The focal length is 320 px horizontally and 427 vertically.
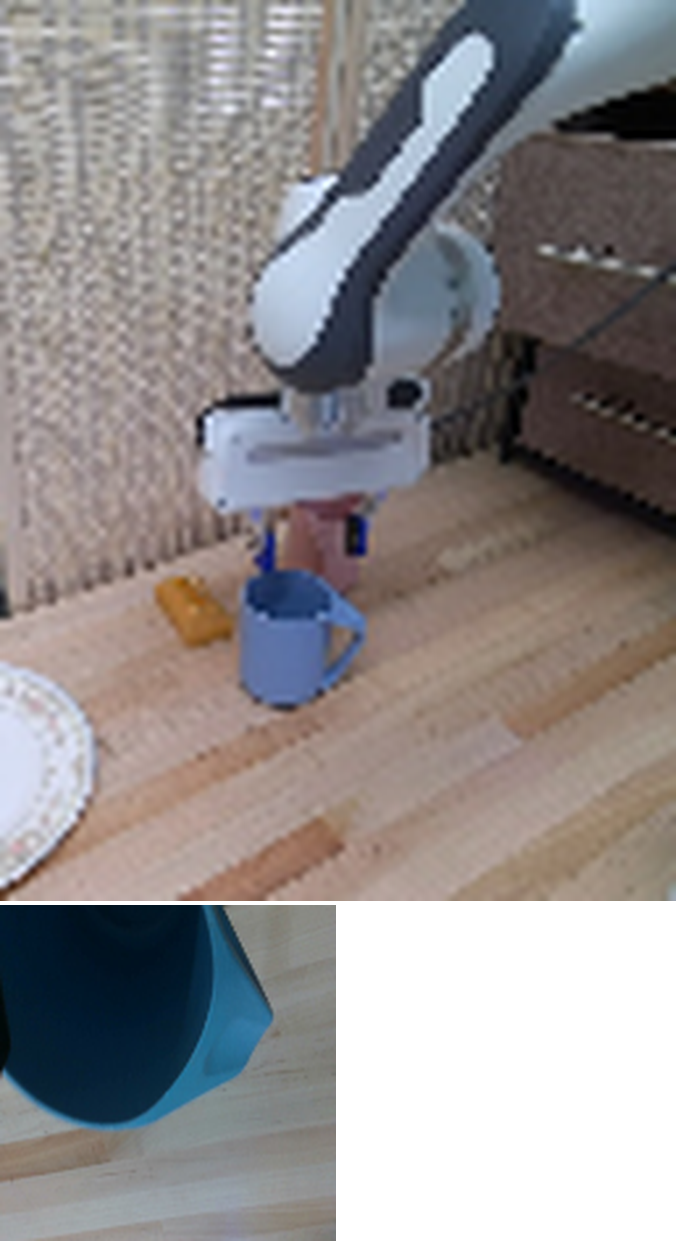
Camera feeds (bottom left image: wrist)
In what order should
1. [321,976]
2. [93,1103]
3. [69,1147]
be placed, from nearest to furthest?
[93,1103] → [321,976] → [69,1147]

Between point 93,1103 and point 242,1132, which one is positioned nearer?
point 93,1103

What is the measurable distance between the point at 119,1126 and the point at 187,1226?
243 millimetres

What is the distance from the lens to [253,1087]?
0.24m

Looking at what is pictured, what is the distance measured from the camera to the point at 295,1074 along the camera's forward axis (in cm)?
23.4

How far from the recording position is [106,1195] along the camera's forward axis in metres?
0.31

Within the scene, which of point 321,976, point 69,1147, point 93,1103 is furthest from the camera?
point 69,1147

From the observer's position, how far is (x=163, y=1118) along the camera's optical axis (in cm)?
25.8

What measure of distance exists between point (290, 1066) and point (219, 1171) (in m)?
0.10

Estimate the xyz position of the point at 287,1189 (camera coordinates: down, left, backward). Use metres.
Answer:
(0.080, -0.108, -0.297)

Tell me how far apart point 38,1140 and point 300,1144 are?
0.714 ft

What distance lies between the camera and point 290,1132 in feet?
0.86

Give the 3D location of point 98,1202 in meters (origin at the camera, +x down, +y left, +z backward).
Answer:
(0.094, 0.067, -0.313)

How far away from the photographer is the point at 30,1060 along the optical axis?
11.4 centimetres

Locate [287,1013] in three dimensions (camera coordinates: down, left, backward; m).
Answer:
(-0.028, -0.077, -0.211)

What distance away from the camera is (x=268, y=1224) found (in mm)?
323

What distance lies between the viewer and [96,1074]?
0.416 ft

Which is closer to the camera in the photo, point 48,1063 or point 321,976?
point 48,1063

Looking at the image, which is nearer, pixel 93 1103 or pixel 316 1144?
pixel 93 1103

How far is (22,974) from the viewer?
124 mm

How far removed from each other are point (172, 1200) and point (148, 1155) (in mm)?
52

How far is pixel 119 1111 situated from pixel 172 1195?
0.21 metres

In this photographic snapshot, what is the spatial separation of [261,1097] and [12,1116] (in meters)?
0.20
